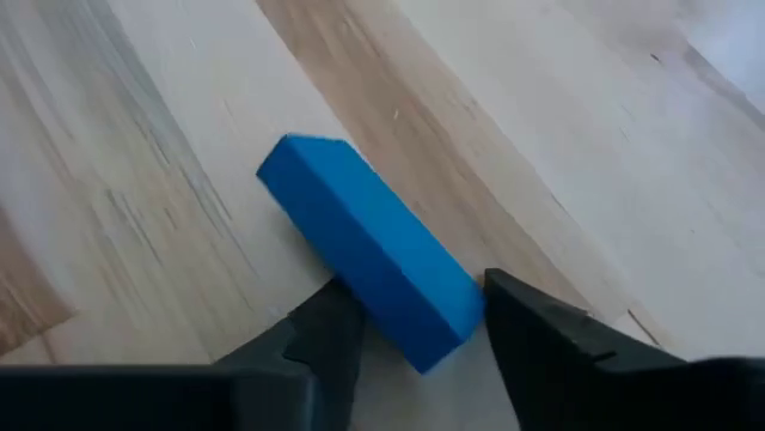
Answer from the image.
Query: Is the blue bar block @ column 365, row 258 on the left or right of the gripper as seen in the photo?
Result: left
